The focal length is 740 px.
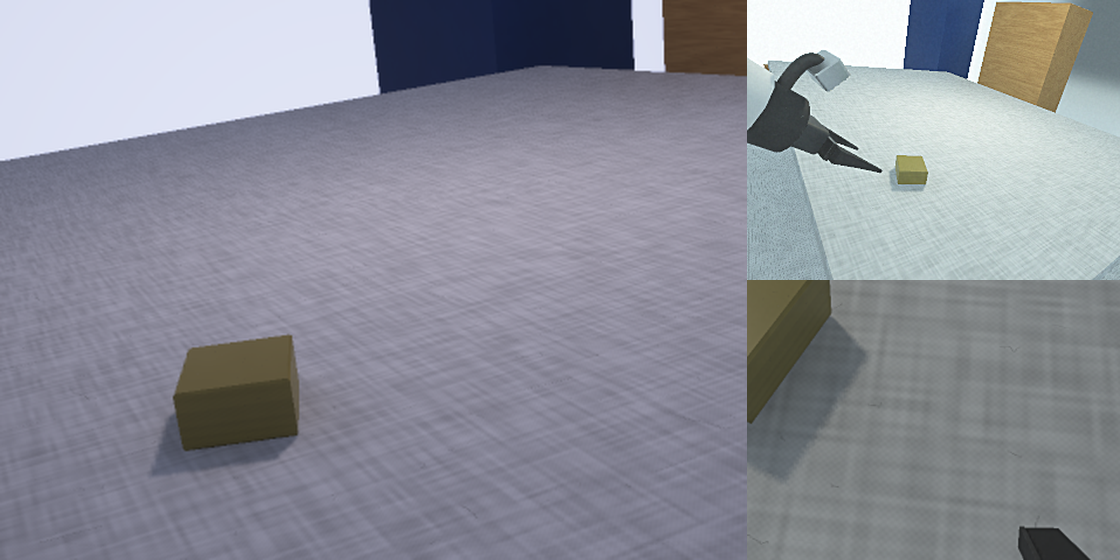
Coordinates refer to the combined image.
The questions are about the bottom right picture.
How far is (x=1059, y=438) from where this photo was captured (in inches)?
9.97

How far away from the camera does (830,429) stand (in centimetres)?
24.8

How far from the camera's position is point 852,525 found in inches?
9.04

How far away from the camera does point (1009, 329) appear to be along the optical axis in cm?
27.8

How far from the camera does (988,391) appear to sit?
262 millimetres
